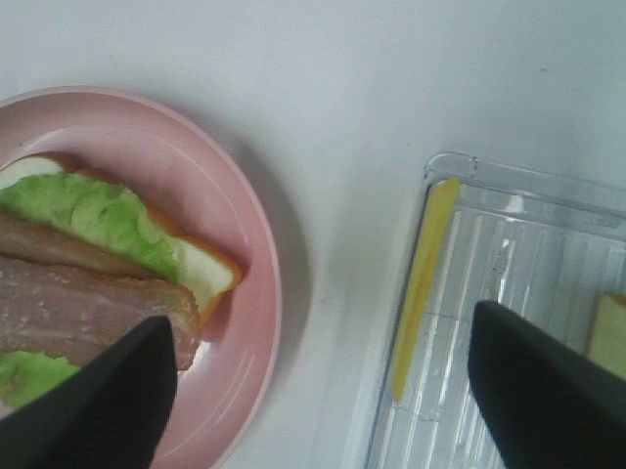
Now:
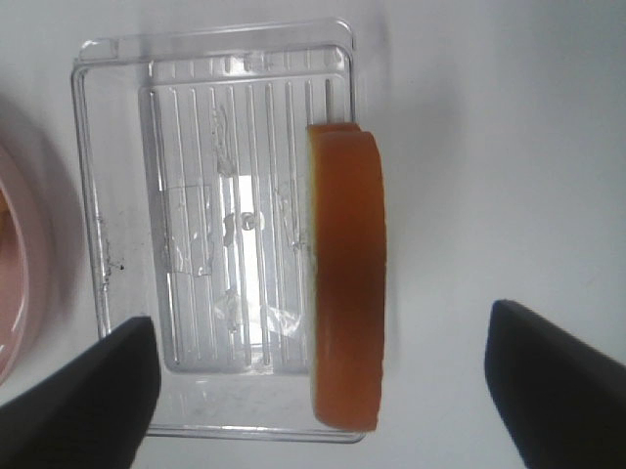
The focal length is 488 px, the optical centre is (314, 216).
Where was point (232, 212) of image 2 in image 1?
hidden
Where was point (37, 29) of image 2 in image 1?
[326, 107]
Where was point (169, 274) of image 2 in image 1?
[393, 408]
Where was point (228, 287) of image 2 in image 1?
[459, 443]
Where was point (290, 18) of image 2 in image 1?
[605, 177]
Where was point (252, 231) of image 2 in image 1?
hidden
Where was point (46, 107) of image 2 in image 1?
[307, 187]
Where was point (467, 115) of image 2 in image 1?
out of view
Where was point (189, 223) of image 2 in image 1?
[431, 357]
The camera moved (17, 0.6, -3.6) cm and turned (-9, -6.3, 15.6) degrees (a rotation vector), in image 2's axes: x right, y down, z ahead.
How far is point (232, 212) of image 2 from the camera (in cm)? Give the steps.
Match in image 1: hidden, so can't triangulate
Depth by eye ~ 27.7 cm
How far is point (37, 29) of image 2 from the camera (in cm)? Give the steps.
Match in image 1: (326, 107)
Lens distortion: small
Corrected for the turn = (326, 107) rotated by (9, 6.3, -15.6) degrees = (339, 16)
Parallax in x = 339 - 37 = 302 px
Pixels from centre = 339 - 314 = 25 px
Depth = (focal length * move right - pixels from centre * move ahead) / parallax = (488 * 17 - 25 * (-3.6)) / 302 = (8296 - (-90)) / 302 = 8386 / 302 = 27.8 cm
